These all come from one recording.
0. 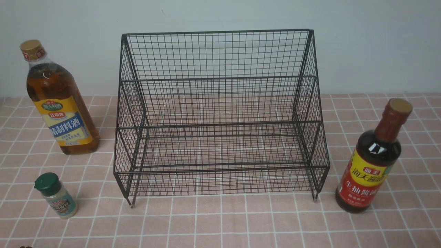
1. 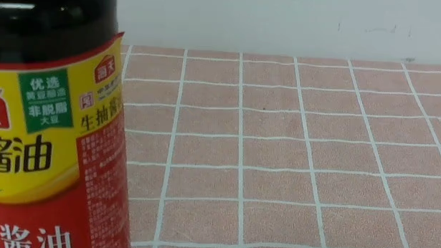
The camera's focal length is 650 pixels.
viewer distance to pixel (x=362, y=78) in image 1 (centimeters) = 57
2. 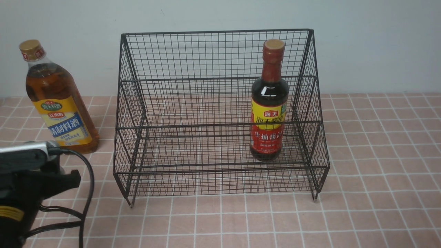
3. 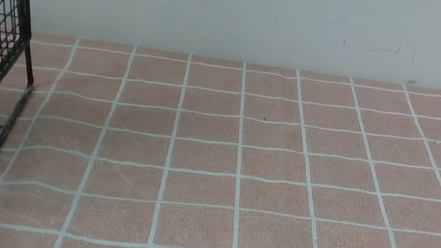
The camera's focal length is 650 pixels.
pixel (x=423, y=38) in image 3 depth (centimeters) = 58
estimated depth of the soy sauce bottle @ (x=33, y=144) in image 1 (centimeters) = 22
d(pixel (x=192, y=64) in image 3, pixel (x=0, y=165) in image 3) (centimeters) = 22
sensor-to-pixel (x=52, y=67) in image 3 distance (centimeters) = 54
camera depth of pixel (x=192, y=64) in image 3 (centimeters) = 58
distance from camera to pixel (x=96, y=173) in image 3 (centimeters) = 42
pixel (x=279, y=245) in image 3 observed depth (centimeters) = 38
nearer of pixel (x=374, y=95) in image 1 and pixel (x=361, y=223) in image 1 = pixel (x=361, y=223) in image 1
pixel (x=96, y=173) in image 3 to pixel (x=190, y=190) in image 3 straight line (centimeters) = 6
